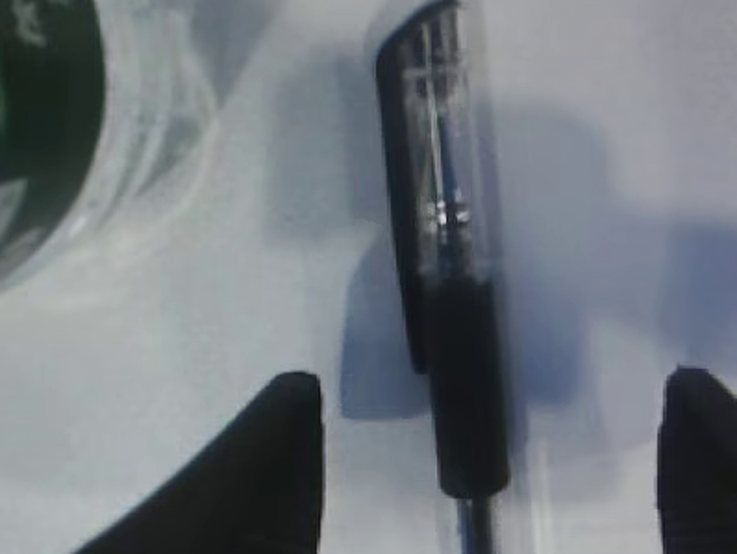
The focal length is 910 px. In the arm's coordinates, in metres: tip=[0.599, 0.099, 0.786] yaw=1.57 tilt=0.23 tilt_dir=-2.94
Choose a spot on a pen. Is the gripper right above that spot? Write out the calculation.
Pen: pixel (445, 273)
Spot straight below the gripper: (490, 420)
Error right in the picture ≈ -0.006 m
Error up in the picture ≈ 0.020 m
Picture right, in the arm's axes = (cos(yaw), sin(yaw)) = (cos(1.57), sin(1.57)) = (0.001, 1.000)
Picture up, in the arm's axes = (-sin(yaw), cos(yaw)) = (-1.000, 0.001)
Move = error right * picture right + error up * picture up = -0.006 * (0.001, 1.000) + 0.020 * (-1.000, 0.001) = (-0.020, -0.006) m
Goal = tip + move = (0.599, 0.099) + (-0.020, -0.006) = (0.579, 0.093) m
Length of the move = sqrt((-0.020)^2 + (-0.006)^2) = 0.021 m
Lined up (within 0.02 m)? 0.021 >= 0.02, so no
